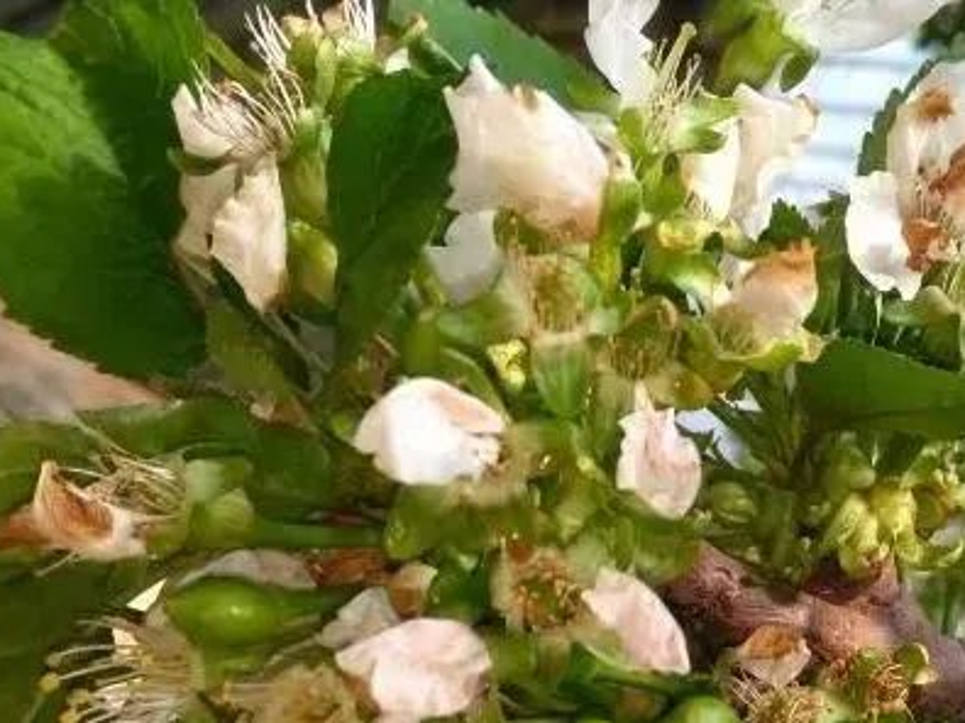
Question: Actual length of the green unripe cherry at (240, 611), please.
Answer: Approx. 1.3 cm

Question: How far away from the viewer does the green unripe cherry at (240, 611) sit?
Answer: Approx. 22.5 cm

